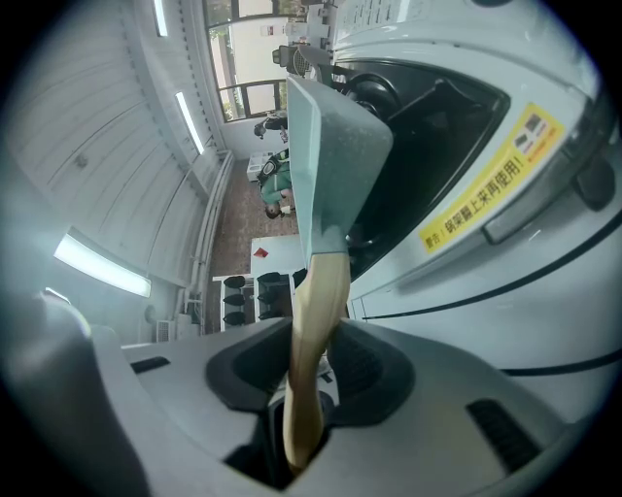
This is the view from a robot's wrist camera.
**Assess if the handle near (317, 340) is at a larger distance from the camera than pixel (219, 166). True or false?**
False.

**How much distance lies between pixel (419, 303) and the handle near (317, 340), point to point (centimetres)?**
About 15.2 centimetres apart.

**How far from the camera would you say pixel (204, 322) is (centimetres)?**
The depth is 173.7 centimetres.

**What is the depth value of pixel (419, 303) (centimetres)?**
That's 15.3 centimetres.

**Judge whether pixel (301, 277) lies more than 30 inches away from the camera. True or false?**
True.

